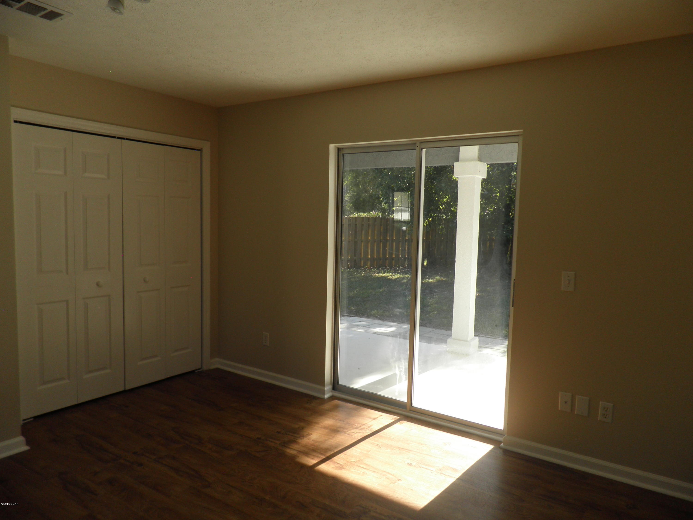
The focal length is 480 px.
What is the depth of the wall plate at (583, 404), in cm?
289.1
